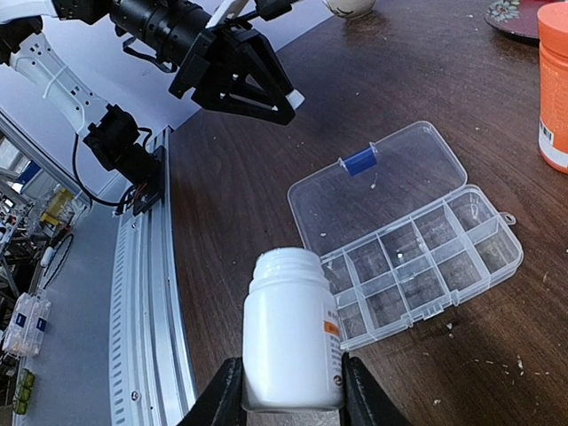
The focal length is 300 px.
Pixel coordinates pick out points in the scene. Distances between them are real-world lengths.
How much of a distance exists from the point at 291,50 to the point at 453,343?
593 mm

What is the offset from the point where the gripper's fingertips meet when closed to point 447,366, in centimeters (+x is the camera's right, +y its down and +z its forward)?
(8.6, 3.1, 4.2)

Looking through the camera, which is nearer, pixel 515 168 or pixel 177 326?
pixel 515 168

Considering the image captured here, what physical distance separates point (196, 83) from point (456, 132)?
221 mm

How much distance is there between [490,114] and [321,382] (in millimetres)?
256

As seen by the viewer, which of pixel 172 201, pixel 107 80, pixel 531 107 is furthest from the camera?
pixel 107 80

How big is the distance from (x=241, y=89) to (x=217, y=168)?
15.3 cm

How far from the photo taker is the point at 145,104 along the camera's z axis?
62.9 cm

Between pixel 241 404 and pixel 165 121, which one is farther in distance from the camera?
pixel 165 121

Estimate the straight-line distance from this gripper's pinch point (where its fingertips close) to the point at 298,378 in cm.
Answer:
2.0

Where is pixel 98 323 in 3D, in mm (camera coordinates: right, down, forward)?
(-258, 153, 334)

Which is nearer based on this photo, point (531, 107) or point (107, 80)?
point (531, 107)

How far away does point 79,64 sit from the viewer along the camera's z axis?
51.1 cm

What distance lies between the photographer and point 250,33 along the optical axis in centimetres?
23.5

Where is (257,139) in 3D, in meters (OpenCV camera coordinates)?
(-0.040, -0.094, 0.389)

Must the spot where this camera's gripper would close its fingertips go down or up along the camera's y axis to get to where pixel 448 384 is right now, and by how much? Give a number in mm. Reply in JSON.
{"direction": "down", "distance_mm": 39}

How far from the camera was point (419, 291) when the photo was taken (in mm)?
169

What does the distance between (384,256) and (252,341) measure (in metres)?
0.13

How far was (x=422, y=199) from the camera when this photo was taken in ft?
0.68

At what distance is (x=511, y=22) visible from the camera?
0.847ft

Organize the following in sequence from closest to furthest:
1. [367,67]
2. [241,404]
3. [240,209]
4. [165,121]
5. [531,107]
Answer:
[241,404], [531,107], [240,209], [367,67], [165,121]

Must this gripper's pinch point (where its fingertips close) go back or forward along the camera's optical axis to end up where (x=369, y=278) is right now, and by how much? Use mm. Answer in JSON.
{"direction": "forward", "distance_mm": 99}

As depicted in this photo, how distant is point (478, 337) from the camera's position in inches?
5.26

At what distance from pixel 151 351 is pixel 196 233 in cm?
14.2

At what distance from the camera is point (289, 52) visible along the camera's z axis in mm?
558

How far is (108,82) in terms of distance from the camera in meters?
0.56

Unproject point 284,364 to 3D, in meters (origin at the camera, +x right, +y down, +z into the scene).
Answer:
(-0.001, 0.043, 0.077)
